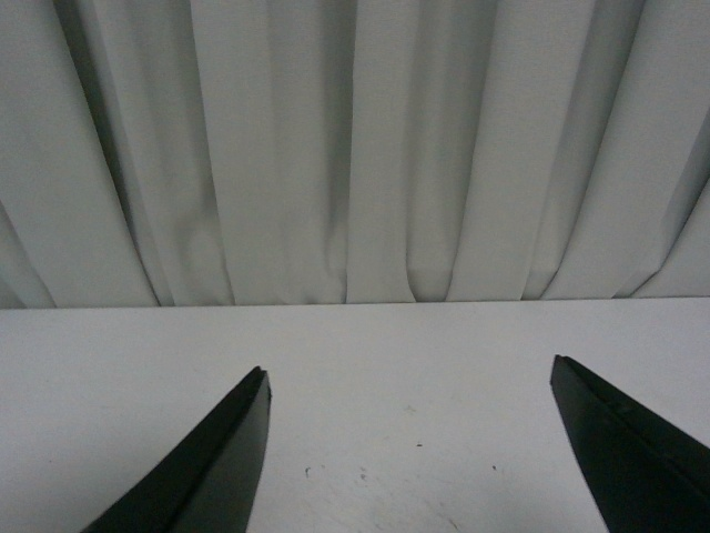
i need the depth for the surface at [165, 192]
18.1 inches
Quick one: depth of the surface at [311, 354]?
19.5 inches
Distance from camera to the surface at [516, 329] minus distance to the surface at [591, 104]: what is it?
3.8 inches
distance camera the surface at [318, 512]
13.4 inches
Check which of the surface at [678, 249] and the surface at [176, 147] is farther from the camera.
The surface at [678, 249]
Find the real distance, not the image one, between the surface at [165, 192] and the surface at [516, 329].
16.8 inches
